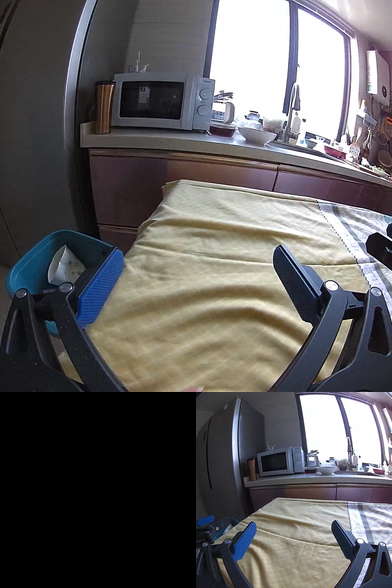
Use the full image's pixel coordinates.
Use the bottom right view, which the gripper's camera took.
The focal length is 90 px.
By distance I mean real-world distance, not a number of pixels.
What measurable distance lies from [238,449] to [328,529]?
33.19 inches

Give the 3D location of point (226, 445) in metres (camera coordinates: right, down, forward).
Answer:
(-0.571, -0.395, 0.565)

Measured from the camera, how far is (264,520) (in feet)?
1.017

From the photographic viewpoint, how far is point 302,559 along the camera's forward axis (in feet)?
0.508

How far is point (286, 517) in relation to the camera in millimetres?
322

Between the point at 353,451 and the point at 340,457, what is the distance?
0.841ft

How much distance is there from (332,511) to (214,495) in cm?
112.2

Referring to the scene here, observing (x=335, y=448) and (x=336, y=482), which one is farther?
(x=335, y=448)

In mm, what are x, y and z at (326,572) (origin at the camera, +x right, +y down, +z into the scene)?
(62, 155, 116)

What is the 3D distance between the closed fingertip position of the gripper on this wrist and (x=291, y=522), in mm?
175

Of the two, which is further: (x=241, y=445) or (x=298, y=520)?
(x=241, y=445)

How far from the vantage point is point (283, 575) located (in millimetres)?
120

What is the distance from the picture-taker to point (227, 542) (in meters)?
0.058

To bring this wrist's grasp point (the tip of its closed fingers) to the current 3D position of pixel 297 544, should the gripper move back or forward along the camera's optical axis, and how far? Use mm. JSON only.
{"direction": "forward", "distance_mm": 74}

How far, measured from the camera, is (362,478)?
543 millimetres

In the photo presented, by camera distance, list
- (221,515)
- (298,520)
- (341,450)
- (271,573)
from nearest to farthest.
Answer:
(271,573)
(298,520)
(221,515)
(341,450)

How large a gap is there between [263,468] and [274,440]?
0.512 m

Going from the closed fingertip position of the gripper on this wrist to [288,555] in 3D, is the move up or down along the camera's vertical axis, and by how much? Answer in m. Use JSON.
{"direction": "down", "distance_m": 0.100}

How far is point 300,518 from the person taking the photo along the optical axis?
0.313m

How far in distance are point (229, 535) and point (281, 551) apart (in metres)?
0.185

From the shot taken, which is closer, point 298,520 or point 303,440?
point 298,520

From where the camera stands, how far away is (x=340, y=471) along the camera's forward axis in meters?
0.946

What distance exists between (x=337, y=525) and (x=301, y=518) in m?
0.230

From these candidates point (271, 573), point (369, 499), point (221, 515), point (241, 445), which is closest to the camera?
point (271, 573)

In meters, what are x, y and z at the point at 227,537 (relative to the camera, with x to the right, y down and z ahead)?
(-0.215, 0.147, 0.211)

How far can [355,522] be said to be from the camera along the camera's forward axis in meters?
0.245

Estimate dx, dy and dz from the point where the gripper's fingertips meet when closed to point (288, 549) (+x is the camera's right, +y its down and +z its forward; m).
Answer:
(-0.014, 0.094, 0.059)
